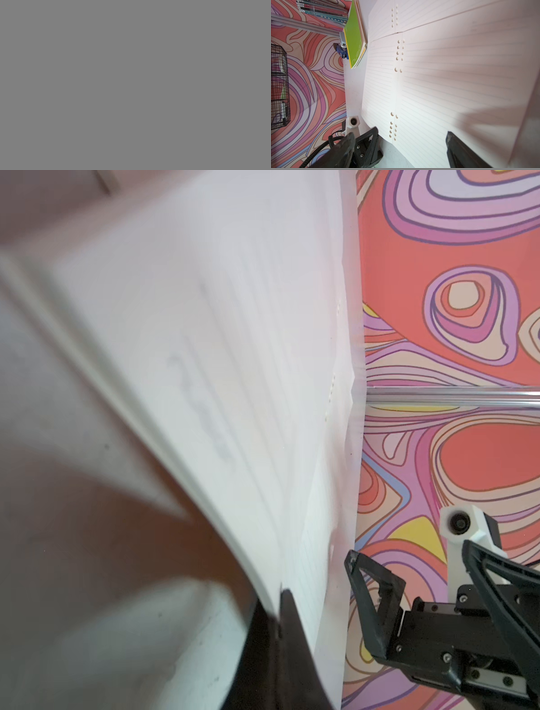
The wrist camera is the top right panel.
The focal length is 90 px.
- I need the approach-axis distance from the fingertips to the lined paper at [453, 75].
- In the gripper's forward direction, the gap from the tips to the lined paper at [453, 75] measures 0.04 m.
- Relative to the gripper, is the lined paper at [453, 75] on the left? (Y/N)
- N
